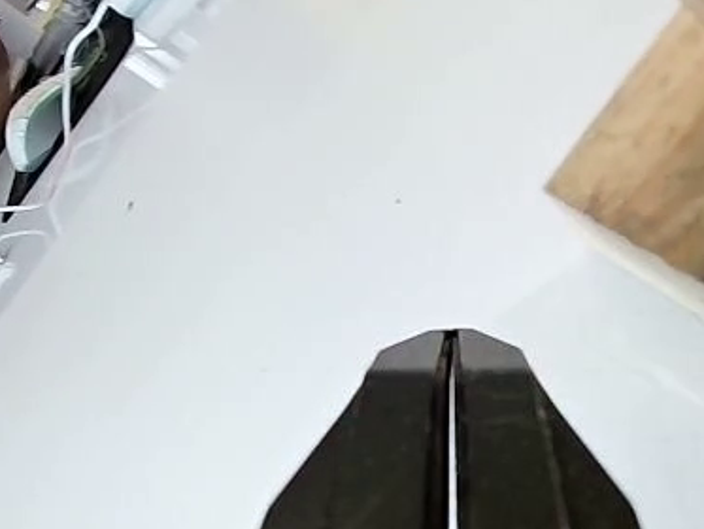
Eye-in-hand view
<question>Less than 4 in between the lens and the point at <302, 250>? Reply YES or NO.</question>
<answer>NO</answer>
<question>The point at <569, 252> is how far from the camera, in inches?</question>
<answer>About 4.9 in.</answer>
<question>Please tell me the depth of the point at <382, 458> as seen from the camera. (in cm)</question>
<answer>I'd say 6.3 cm.</answer>
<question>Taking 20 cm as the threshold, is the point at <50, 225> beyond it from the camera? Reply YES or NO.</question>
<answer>YES</answer>
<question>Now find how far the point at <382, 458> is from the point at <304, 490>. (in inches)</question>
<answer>roughly 0.3 in</answer>
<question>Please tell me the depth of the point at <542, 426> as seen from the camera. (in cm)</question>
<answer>6.4 cm from the camera.</answer>
